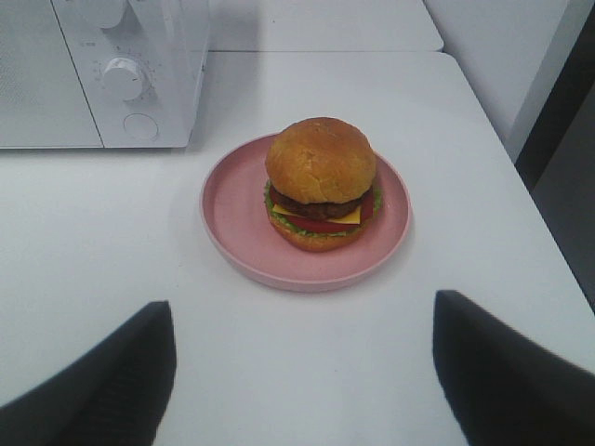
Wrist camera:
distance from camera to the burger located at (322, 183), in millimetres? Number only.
392
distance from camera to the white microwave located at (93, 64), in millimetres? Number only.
444
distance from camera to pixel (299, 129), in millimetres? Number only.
412
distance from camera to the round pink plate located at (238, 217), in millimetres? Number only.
461
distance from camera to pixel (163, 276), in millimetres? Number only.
421
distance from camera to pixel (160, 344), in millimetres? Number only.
106
